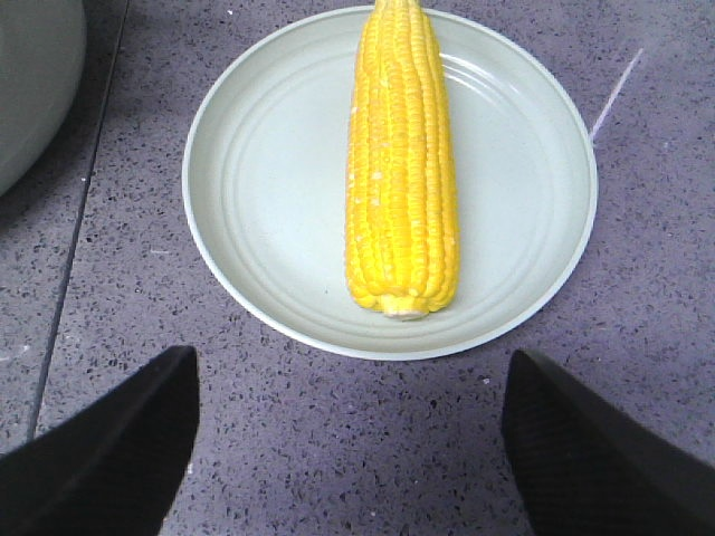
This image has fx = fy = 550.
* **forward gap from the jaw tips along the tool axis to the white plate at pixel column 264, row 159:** 0.183 meters.
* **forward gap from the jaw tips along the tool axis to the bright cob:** 0.118 meters.
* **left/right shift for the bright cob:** 0.019 meters right.
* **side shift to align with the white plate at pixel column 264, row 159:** 0.047 meters left.
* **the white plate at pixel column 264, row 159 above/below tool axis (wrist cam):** 0.012 meters up.
